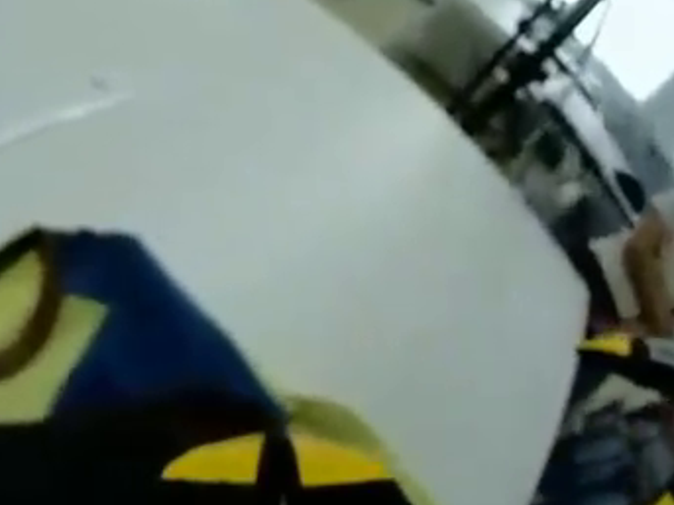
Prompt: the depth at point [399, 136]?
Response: Roughly 54.0 centimetres

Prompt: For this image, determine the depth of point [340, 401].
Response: Roughly 30.4 centimetres

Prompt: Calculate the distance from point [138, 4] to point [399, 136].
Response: Roughly 39.4 centimetres

